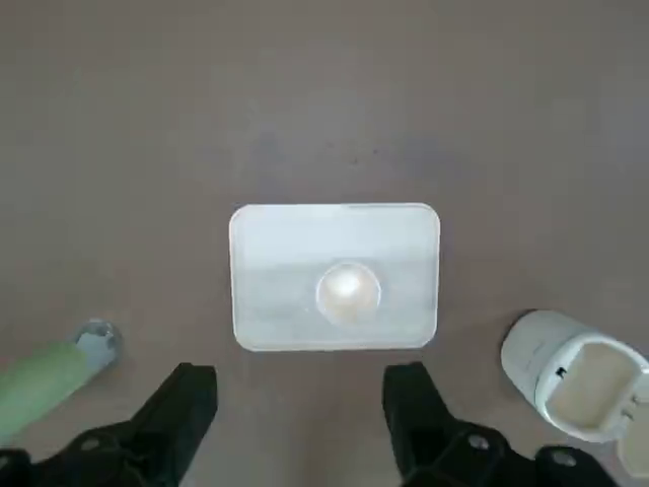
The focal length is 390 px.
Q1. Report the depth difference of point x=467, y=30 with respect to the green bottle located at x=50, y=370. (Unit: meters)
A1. 0.079 meters

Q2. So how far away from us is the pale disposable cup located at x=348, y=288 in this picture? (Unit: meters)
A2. 0.586 meters

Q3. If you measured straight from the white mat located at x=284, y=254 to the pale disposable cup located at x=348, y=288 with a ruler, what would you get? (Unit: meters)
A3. 0.108 meters

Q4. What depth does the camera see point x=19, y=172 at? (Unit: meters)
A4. 0.557 meters

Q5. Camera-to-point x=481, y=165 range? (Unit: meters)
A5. 0.567 meters

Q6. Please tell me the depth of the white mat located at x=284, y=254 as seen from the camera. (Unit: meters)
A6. 0.578 meters

